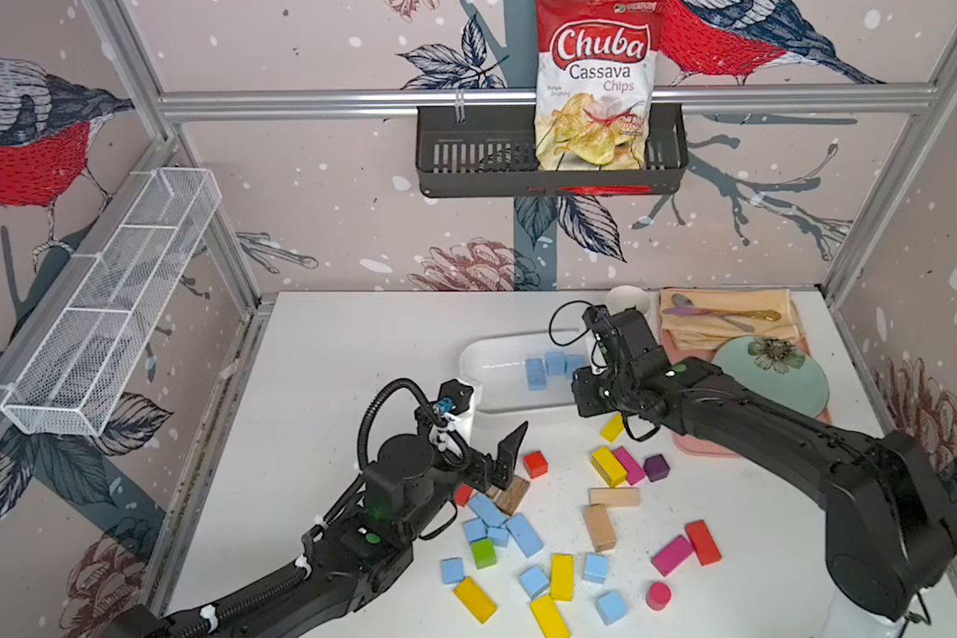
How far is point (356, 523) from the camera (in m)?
0.647
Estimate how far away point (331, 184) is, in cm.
107.9
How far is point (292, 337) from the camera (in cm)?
121.7
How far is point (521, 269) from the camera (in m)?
1.232
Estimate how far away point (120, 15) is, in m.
0.833
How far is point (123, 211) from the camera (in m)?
0.839
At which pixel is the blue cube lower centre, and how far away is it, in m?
(533, 579), 0.855 m
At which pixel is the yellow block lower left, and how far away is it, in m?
(473, 598), 0.854 m
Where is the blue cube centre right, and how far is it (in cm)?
(596, 566), 87.3 cm
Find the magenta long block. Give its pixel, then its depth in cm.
(670, 556), 88.9 cm
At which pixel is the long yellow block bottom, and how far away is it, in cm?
(554, 627), 82.4 cm
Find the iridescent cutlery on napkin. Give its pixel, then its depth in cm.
(684, 304), 118.4 cm
